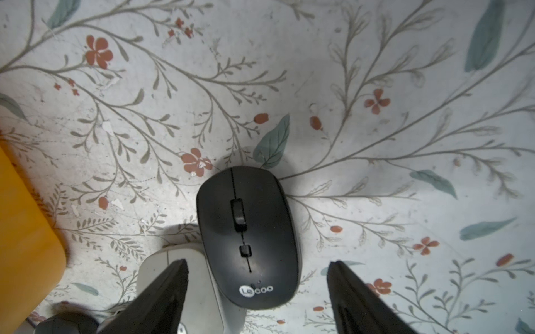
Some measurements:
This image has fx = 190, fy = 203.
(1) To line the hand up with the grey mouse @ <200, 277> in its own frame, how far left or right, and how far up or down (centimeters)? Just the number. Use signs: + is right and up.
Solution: (-4.3, -4.1)
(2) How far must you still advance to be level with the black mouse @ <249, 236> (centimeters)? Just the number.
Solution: 1.9
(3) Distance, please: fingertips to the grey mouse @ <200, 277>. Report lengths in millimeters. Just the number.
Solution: 64
